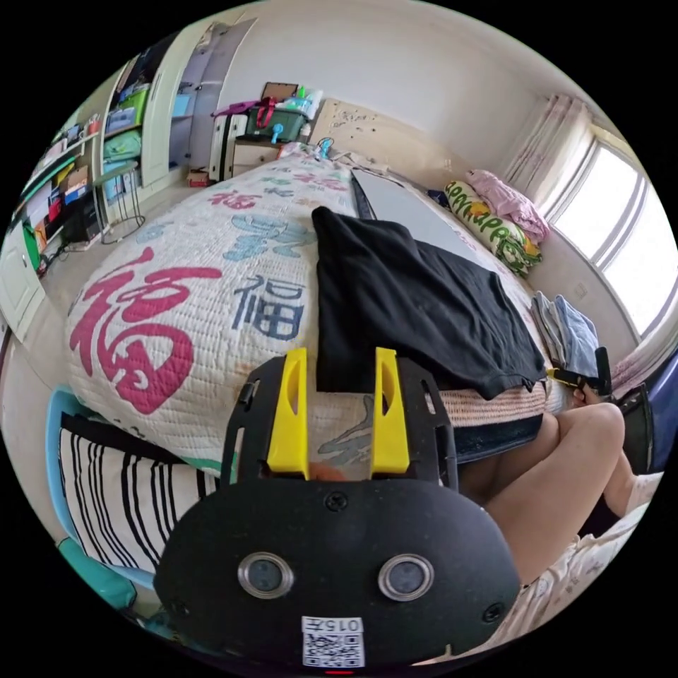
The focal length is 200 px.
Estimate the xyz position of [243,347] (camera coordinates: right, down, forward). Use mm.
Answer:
(-97, 2, 179)

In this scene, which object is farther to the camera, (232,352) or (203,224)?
(203,224)

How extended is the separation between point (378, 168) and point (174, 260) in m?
1.970

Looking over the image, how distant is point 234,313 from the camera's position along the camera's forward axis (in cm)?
19.0

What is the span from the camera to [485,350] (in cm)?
29.0

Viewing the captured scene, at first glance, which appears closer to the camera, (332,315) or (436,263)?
(332,315)

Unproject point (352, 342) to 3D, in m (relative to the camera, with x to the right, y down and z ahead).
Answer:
(0.011, -0.003, 0.212)

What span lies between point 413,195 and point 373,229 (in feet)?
3.911

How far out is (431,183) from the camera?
1627 millimetres

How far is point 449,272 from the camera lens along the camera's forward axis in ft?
1.355

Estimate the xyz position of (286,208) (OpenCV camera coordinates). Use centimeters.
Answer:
(-12.7, -31.0, 37.7)

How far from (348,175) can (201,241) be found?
1.065 meters

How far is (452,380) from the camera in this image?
221 millimetres

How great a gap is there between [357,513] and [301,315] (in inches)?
7.76

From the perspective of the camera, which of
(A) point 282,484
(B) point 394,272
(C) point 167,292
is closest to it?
(A) point 282,484

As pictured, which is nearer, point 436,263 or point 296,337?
point 296,337

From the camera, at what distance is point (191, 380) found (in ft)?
0.504

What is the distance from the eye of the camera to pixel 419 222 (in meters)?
0.603

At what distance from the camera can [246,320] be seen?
0.630 feet

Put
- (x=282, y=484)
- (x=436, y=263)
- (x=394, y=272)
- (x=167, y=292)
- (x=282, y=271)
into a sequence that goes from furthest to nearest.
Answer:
(x=436, y=263), (x=394, y=272), (x=282, y=271), (x=167, y=292), (x=282, y=484)

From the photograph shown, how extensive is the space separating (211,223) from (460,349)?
0.464 meters

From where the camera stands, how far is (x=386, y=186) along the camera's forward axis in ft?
3.130

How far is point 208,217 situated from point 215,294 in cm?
23.0
